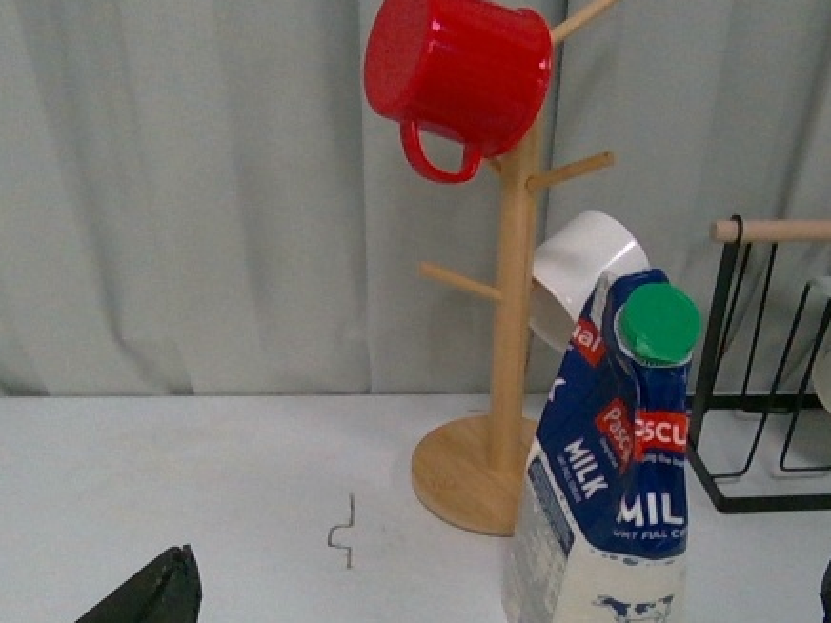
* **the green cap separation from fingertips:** 20 cm
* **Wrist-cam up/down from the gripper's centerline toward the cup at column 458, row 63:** up
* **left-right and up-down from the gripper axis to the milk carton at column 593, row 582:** right: 6 cm, down: 16 cm
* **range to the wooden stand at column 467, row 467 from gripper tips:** 41 cm
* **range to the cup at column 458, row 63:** 34 cm
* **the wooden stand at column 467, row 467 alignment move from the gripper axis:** right: 2 cm, down: 23 cm
